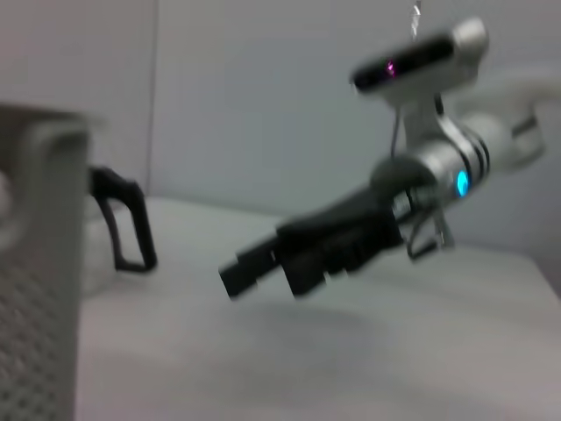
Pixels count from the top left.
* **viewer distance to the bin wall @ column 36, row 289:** 22 centimetres
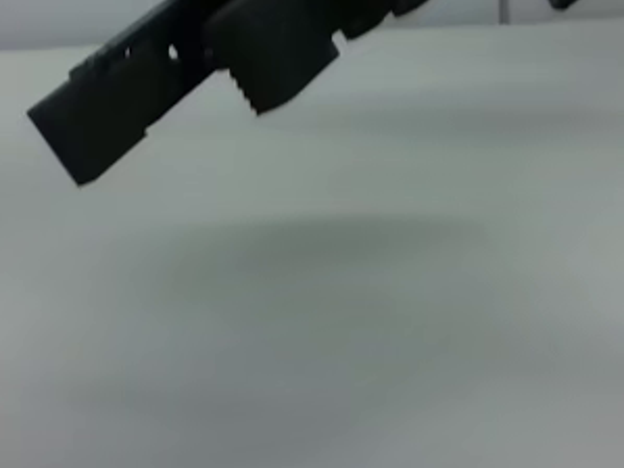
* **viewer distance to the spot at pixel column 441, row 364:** 37 centimetres
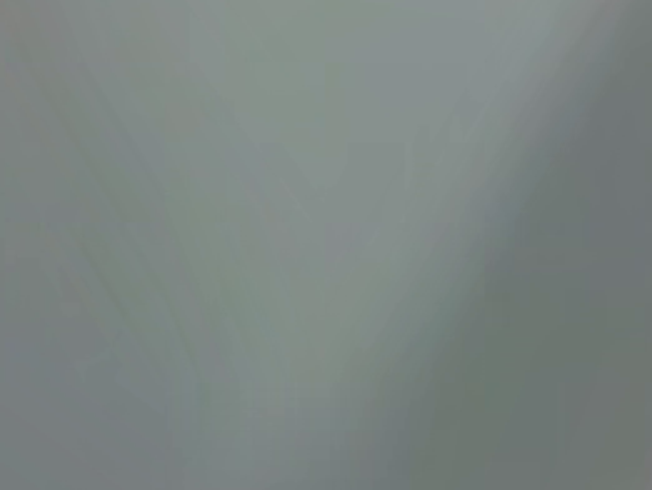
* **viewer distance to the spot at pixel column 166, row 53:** 37 centimetres
